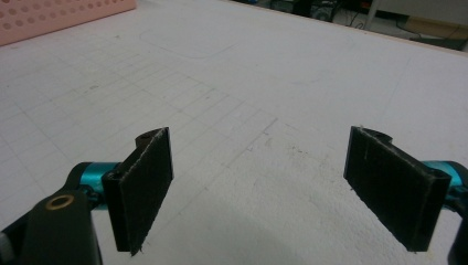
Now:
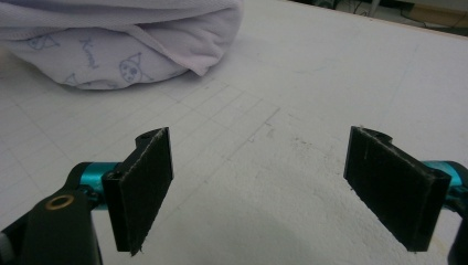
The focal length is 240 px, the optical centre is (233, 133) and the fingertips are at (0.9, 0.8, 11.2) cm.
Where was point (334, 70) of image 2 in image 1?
[330, 81]
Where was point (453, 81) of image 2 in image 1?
[442, 93]
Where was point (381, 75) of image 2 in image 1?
[374, 87]
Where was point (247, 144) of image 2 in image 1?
[246, 152]
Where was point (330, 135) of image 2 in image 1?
[325, 144]
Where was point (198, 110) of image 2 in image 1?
[198, 119]
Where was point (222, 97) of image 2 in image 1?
[222, 107]
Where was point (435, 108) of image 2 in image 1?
[425, 119]
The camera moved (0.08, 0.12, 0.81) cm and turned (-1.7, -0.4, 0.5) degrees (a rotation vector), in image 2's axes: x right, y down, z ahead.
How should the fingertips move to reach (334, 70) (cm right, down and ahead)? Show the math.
Match in image 1: (330, 81)
Lens distortion: small
Without the rotation = (330, 81) rotated by (1.7, 0.4, -0.5) degrees = (332, 72)
Disparity in x = 332 − 334 = -2 px, too small to triangulate
Estimated depth ≈ 25.5 cm
Right of the camera ≈ 10.9 cm
Down from the camera ≈ -6.7 cm
Offset = (right, down, depth) − fingertips = (10.9, -6.7, 25.5) − (0.9, 0.8, 11.2) = (10.0, -7.5, 14.3) cm
Between the fingers? no
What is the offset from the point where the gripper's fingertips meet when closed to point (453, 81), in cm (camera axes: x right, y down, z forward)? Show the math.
Match in image 1: (442, 93)
Lens distortion: small
Without the rotation = (442, 93) rotated by (1.7, 0.4, -0.5) degrees = (446, 84)
Disparity in x = 446 − 453 = -7 px, too small to triangulate
Estimated depth ≈ 23.7 cm
Right of the camera ≈ 21.9 cm
Down from the camera ≈ -5.2 cm
Offset = (right, down, depth) − fingertips = (21.9, -5.2, 23.7) − (0.9, 0.8, 11.2) = (21.0, -6.0, 12.5) cm
Between the fingers? no
